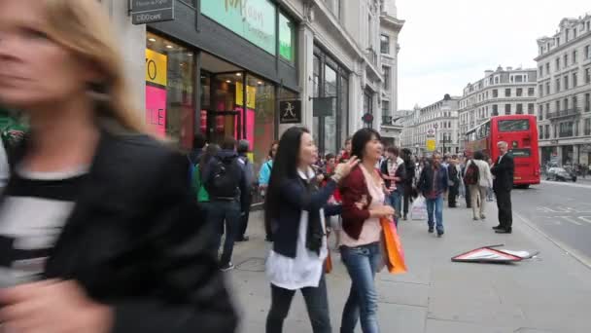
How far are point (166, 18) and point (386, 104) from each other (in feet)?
131

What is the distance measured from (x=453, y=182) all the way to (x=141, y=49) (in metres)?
11.7

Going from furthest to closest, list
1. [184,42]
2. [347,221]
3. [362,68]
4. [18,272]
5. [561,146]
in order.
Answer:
[561,146] → [362,68] → [184,42] → [347,221] → [18,272]

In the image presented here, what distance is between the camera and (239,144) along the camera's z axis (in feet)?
26.0

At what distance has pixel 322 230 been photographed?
3.17m

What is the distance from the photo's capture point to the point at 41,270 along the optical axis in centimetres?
77

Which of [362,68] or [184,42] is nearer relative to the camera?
[184,42]

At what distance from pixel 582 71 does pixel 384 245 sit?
71.6 metres

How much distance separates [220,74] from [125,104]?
11053 millimetres

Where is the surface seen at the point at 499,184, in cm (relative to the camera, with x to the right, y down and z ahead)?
(478, 42, 978)

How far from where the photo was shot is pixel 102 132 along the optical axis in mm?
891

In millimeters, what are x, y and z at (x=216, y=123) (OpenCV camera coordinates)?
(-2195, -1199, 11555)

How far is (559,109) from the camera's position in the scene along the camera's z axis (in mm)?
67562

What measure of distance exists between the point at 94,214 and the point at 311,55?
15.8m

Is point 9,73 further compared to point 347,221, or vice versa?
point 347,221

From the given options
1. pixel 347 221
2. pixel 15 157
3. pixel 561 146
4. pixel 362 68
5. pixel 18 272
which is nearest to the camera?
pixel 18 272

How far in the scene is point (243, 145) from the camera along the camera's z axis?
785 centimetres

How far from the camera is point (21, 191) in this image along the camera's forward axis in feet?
2.89

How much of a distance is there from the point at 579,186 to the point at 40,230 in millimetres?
33361

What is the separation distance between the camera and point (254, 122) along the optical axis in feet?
42.0

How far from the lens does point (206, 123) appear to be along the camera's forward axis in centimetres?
1130

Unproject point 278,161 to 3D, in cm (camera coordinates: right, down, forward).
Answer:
(-13, -4, 325)
